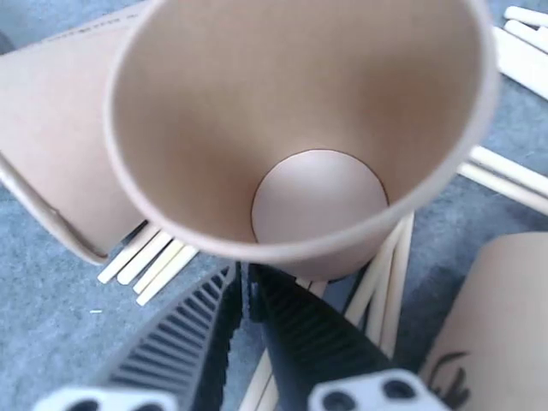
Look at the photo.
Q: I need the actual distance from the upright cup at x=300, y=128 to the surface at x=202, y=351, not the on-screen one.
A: They're about 77 millimetres apart.
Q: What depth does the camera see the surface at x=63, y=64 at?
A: Its depth is about 105 millimetres.
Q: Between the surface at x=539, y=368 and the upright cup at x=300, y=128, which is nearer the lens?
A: The surface at x=539, y=368 is closer.
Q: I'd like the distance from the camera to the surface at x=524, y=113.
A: I'd say 163 millimetres.
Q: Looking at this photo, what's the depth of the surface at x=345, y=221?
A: That's 134 millimetres.
